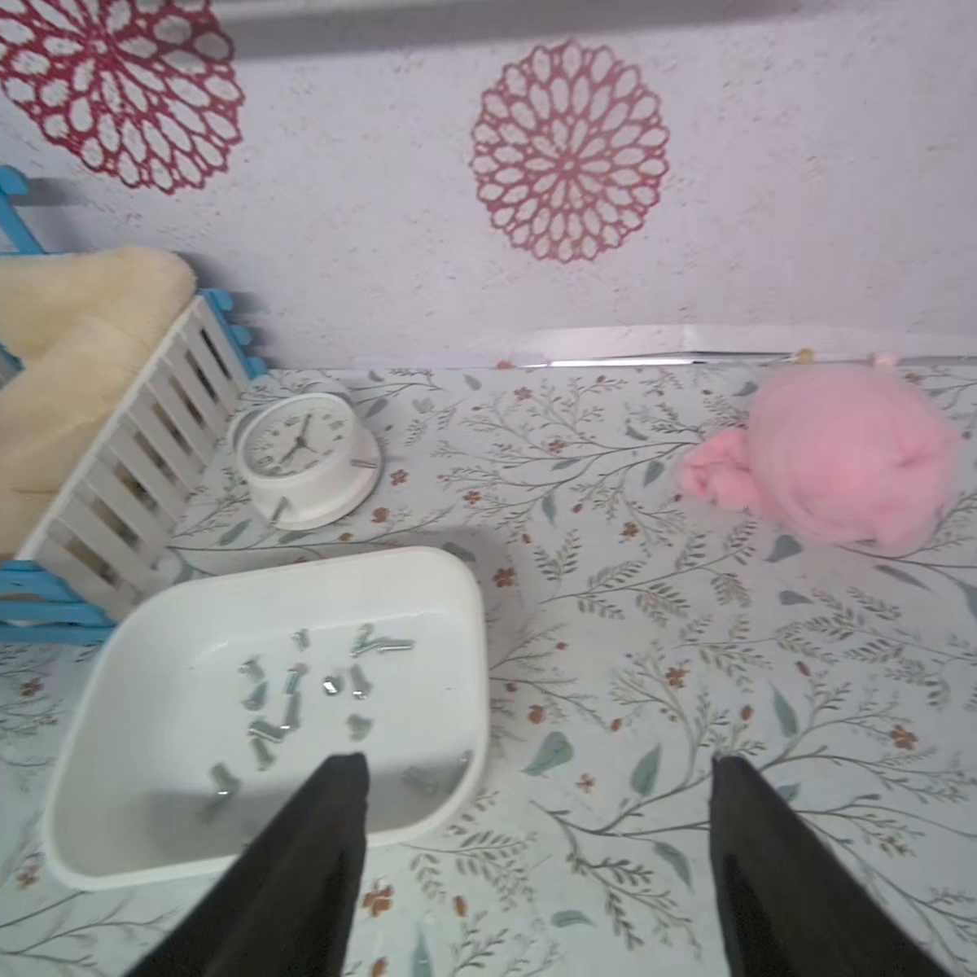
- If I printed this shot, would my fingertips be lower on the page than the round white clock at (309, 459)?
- yes
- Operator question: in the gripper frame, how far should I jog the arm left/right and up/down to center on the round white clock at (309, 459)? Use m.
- left: 0.191 m and down: 0.103 m
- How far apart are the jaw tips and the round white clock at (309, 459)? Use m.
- 0.413 m
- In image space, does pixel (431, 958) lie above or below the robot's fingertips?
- below
